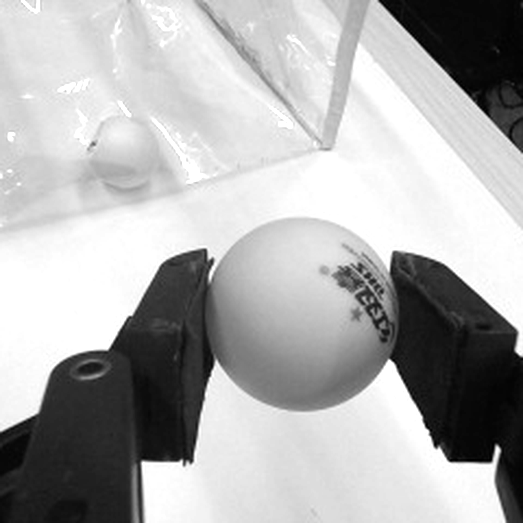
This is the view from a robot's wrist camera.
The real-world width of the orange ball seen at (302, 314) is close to 1.5 inches.
